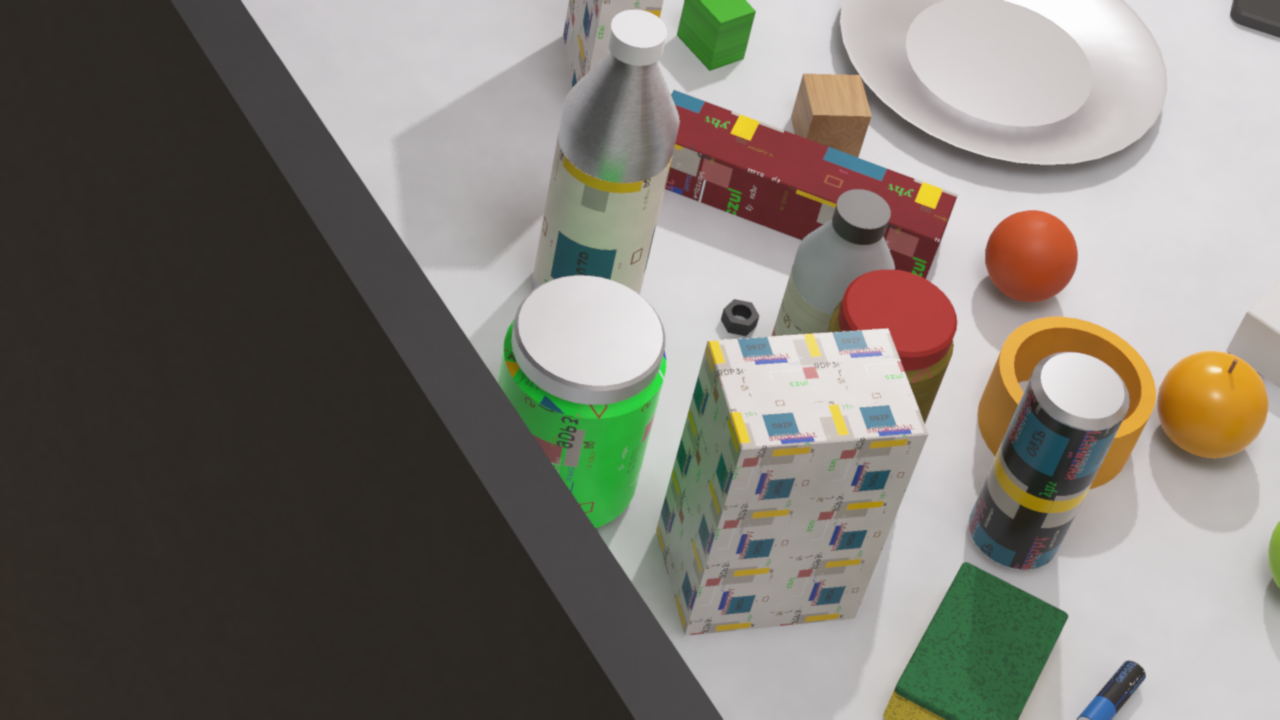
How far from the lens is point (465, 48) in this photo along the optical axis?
1495mm

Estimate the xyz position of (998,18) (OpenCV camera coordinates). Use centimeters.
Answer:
(25.0, -23.8, 159.6)

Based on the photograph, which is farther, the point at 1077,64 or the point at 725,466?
the point at 1077,64

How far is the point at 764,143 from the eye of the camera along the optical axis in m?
1.420

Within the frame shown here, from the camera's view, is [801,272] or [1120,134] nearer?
[801,272]

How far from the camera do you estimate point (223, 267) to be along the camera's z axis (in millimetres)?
735

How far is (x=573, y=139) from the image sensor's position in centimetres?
125.0

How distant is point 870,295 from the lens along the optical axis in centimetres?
122.3

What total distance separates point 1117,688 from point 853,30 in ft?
1.720

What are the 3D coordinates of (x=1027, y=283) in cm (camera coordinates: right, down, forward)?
(23.5, -4.6, 138.8)

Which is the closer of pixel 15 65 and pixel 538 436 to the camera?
pixel 15 65

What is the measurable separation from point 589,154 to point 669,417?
0.167 m

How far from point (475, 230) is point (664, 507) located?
246mm

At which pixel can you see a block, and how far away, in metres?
[716,30], 1.494 metres

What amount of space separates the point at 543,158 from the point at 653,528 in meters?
0.290

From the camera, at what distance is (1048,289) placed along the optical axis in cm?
139.2

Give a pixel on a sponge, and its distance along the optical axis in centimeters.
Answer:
[978, 653], 120.1 centimeters

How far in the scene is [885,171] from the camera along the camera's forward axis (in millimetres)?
1420

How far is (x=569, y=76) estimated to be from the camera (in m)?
1.493
